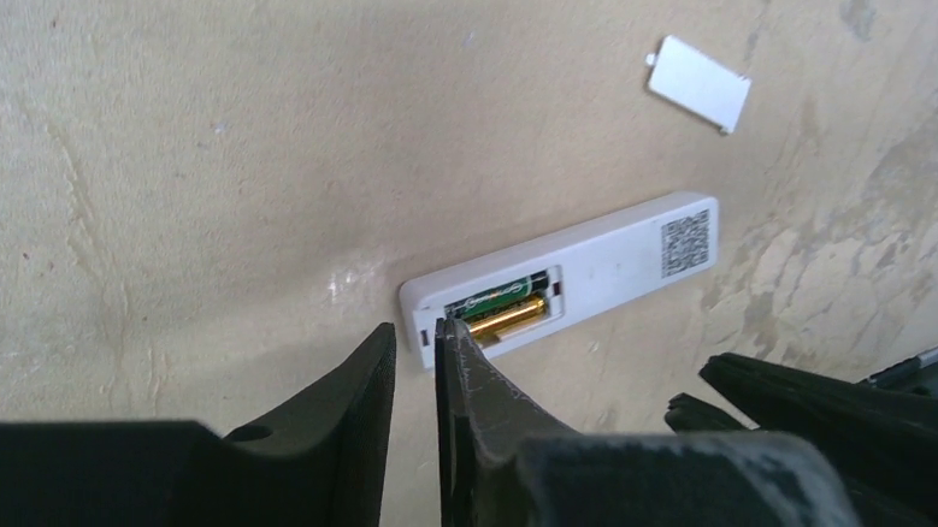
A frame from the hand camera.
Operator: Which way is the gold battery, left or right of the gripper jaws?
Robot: right
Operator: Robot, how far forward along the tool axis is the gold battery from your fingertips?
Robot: 34 millimetres
